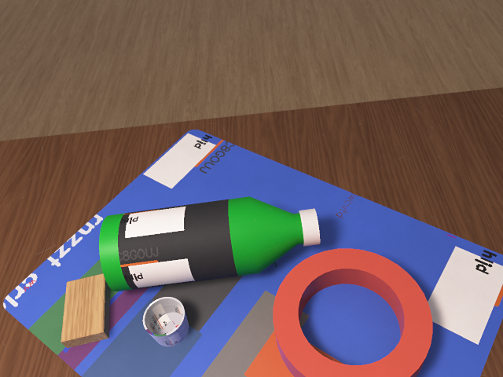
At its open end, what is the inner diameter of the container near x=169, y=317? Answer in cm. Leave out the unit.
3.0
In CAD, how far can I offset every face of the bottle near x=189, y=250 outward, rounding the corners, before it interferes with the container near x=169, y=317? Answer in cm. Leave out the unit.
1.2
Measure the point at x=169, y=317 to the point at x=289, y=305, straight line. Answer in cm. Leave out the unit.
10.1
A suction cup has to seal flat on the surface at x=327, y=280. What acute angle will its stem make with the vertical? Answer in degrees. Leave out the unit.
90
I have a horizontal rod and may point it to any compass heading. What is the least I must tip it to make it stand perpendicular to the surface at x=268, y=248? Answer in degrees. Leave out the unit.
22
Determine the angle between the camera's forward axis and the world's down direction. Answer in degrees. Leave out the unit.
42
